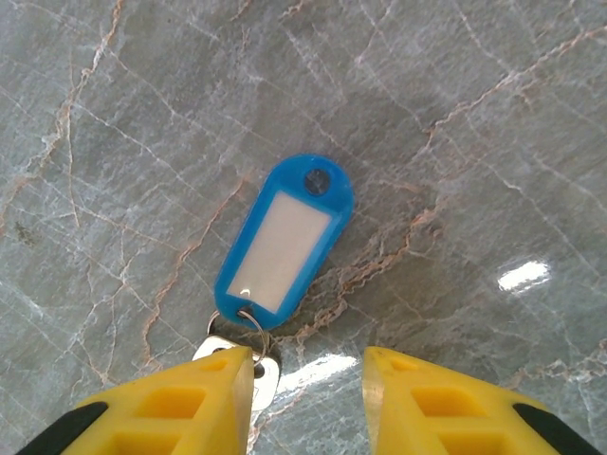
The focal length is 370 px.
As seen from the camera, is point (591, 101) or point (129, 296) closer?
point (591, 101)

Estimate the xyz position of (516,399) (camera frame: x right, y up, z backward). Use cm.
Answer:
(3.7, -3.1, -6.5)

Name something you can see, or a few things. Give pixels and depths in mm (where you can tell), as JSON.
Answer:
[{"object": "key", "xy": [258, 372]}, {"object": "blue plastic tag", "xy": [285, 237], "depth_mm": 90}]

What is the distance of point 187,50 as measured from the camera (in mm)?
88

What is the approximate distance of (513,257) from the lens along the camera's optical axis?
8.5 cm

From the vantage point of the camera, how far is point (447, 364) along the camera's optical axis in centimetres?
9.4

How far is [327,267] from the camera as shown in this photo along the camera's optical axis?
0.09 meters

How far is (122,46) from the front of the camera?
0.09 meters

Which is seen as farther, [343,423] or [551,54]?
[343,423]

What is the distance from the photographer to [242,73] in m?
0.09

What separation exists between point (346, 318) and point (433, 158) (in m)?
0.04

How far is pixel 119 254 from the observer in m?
0.10

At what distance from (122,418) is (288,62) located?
0.08 meters

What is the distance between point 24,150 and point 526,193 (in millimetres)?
129

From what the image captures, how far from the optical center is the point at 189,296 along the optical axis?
103mm

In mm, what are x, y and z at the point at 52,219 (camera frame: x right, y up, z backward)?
(-73, 1, -105)

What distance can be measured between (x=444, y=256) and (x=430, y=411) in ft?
0.11
